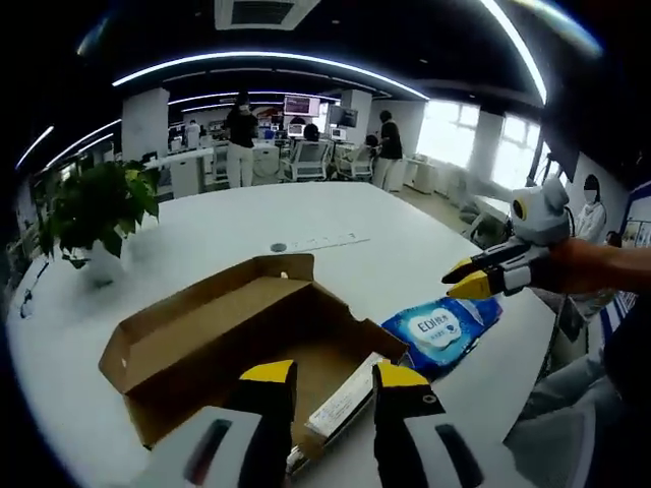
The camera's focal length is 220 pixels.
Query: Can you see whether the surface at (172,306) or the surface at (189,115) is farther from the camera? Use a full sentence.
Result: Of the surface at (172,306) and the surface at (189,115), the one farther from the camera is the surface at (189,115).
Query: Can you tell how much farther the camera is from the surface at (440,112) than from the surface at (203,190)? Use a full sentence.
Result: From the camera, the surface at (440,112) is more distant than the surface at (203,190) by 76 centimeters.
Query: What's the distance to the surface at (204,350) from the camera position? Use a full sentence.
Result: Seen from the camera, the surface at (204,350) lies at a depth of 19 centimeters.
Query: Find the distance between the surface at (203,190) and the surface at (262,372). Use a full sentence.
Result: A straight line from the surface at (203,190) to the surface at (262,372) would be 346 centimeters long.
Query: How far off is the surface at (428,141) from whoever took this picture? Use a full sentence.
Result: The camera sees the surface at (428,141) at a depth of 397 centimeters.
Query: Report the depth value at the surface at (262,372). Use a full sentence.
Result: The range from the camera to the surface at (262,372) is 9 centimeters.
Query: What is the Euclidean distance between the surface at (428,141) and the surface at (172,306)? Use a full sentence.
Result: The Euclidean distance from the surface at (428,141) to the surface at (172,306) measures 527 centimeters.
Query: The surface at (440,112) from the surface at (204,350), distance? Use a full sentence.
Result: The surface at (440,112) and the surface at (204,350) sit about 540 centimeters from each other.
